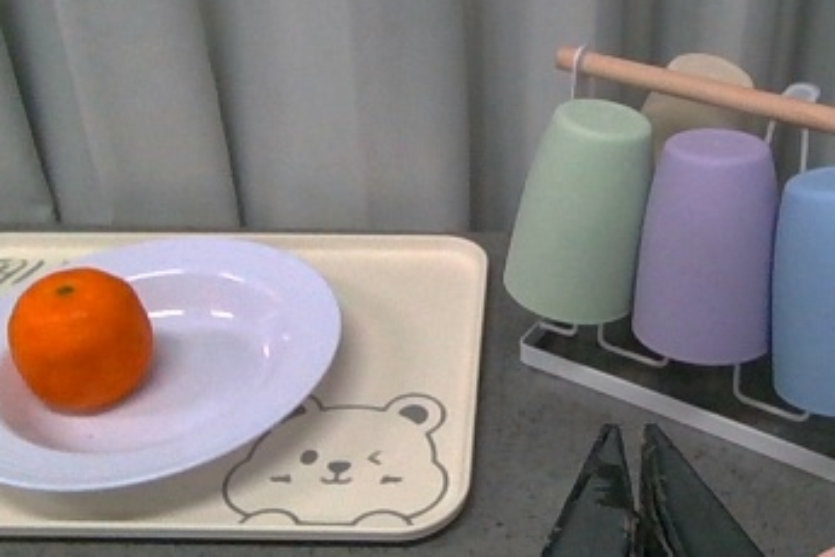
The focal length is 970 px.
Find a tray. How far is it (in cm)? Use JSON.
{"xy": [405, 475], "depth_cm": 50.8}
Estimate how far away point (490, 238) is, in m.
0.72
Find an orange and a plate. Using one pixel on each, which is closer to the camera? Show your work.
Orange: pixel (83, 340), depth ≈ 51.3 cm
Plate: pixel (233, 366), depth ≈ 58.4 cm
Depths: 51.3 < 58.4
Answer: orange
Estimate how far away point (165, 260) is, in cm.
63.6
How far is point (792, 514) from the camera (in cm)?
49.0
